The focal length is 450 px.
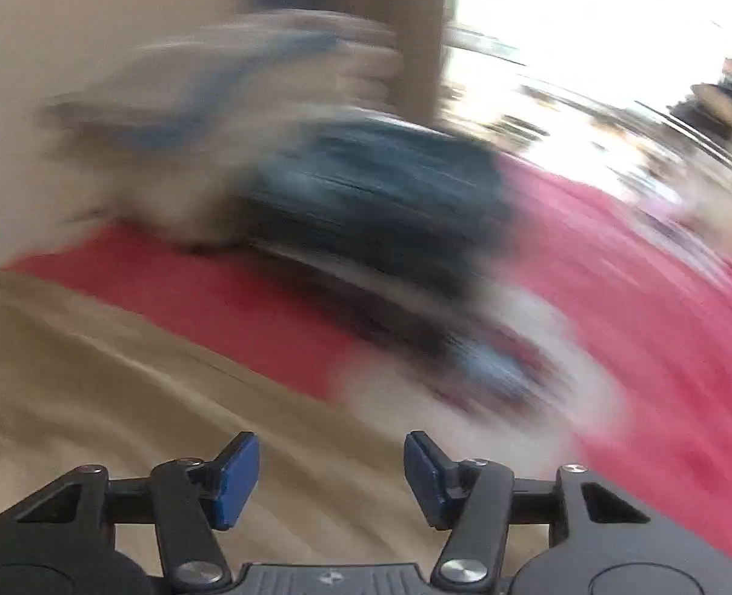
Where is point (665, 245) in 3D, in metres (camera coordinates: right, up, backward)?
(0.436, 0.083, -0.550)

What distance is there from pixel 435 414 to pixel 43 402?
298 millimetres

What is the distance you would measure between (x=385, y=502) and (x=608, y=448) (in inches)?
7.57

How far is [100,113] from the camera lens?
1.023 feet

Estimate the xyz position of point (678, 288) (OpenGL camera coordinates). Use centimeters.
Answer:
(40.7, 2.0, -48.3)

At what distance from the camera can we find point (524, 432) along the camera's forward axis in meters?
0.318

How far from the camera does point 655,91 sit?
162.1 centimetres

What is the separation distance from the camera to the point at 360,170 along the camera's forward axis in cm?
39.0

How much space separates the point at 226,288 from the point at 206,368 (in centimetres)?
10.3

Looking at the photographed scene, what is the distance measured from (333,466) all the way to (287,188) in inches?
8.99

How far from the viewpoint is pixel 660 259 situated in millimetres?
522

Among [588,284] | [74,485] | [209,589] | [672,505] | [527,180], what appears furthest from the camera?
[527,180]

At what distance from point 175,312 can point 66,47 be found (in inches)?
43.13

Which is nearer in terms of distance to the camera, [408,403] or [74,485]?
[74,485]

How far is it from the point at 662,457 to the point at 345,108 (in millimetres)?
495

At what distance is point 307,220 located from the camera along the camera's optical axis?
368 millimetres

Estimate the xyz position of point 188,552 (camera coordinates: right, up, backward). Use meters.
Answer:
(-0.026, -0.038, -0.056)

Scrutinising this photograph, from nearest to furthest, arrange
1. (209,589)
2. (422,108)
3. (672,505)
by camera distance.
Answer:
(209,589)
(672,505)
(422,108)

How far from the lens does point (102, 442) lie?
0.259m

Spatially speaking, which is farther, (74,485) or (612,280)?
(612,280)

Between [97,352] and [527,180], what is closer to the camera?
[97,352]

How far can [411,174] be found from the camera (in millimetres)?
367

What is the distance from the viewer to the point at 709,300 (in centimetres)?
47.6
